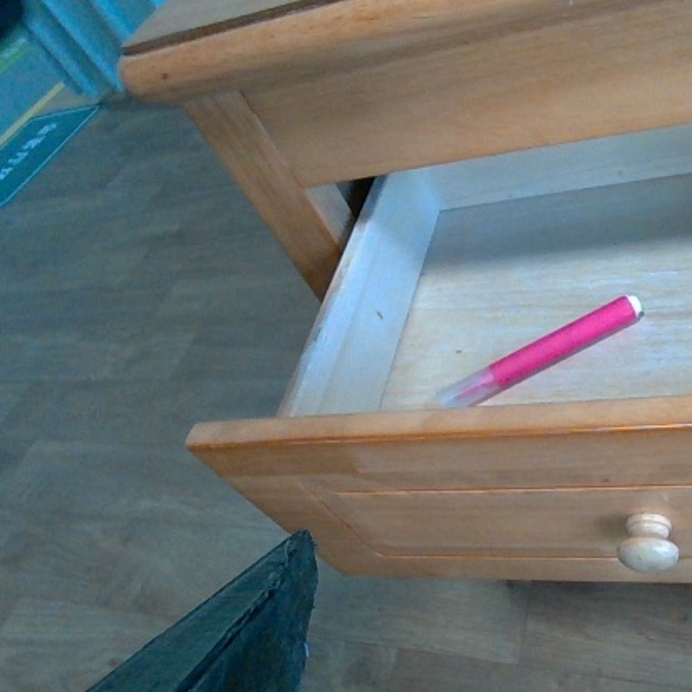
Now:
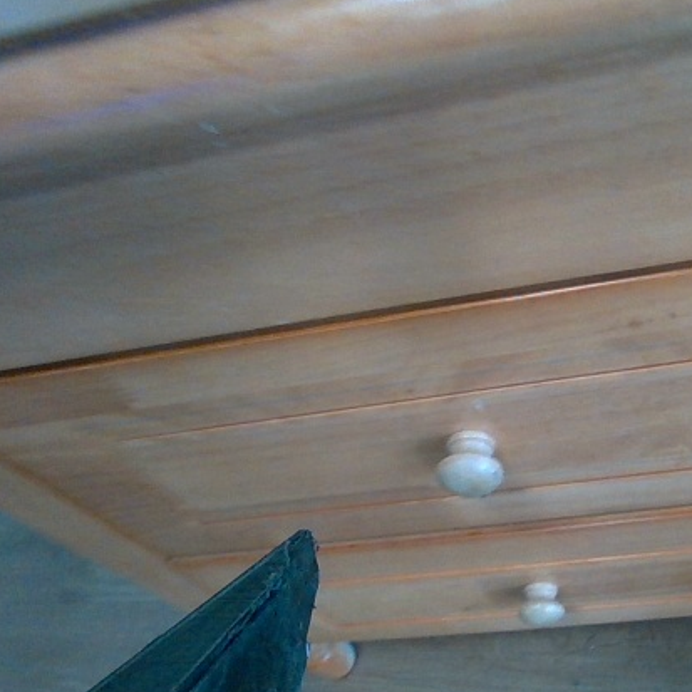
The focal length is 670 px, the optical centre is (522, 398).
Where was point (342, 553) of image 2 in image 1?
hidden
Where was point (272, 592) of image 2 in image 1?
on the gripper
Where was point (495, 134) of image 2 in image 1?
out of view
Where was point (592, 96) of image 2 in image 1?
out of view
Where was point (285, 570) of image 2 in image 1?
on the gripper
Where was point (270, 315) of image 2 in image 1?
[548, 137]
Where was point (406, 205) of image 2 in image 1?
[651, 58]
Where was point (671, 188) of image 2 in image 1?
out of view
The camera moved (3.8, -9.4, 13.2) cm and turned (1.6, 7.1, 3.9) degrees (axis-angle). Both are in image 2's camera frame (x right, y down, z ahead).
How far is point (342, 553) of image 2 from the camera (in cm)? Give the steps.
Match in image 1: hidden, so can't triangulate
Depth ≈ 33.1 cm
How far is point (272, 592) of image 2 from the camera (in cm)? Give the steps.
Match in image 1: it moves with the camera, so can't triangulate
Depth ≈ 8.3 cm
